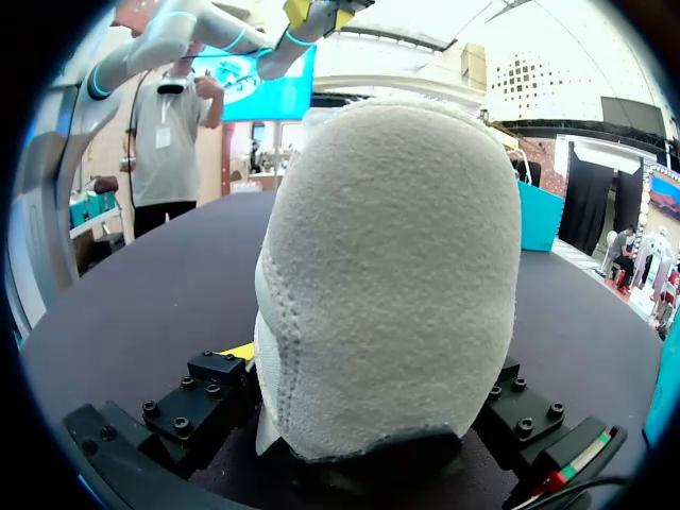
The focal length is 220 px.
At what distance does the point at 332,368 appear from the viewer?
4.5 cm

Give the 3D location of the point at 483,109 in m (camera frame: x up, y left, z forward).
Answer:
(4.468, -3.805, 4.658)

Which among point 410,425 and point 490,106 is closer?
point 410,425

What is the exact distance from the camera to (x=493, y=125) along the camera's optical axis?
471.1cm

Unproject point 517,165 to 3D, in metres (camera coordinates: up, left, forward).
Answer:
(2.312, -3.917, 3.959)

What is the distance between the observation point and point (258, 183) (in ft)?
7.16

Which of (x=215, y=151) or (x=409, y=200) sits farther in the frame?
(x=215, y=151)

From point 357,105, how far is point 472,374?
7.3 centimetres

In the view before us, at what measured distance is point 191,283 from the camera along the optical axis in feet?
0.62

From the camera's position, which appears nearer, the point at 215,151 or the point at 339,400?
the point at 339,400

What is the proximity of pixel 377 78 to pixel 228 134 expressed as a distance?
4.03 m

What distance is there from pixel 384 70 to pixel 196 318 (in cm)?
645.8

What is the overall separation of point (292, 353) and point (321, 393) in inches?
0.47

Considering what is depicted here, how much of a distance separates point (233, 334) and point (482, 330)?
0.15m

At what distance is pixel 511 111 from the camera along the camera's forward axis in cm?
407.6

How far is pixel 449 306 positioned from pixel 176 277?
26.6 cm

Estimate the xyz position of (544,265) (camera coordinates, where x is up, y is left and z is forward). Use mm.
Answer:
(-7, -363, 315)

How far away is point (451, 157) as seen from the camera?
44 millimetres

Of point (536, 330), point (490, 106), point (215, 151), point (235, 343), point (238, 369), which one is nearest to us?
point (238, 369)

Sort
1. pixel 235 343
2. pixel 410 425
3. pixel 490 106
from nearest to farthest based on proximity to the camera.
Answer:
1. pixel 410 425
2. pixel 235 343
3. pixel 490 106

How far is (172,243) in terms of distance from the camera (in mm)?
279

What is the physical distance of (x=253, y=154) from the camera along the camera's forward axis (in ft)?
12.27

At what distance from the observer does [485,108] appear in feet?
15.13
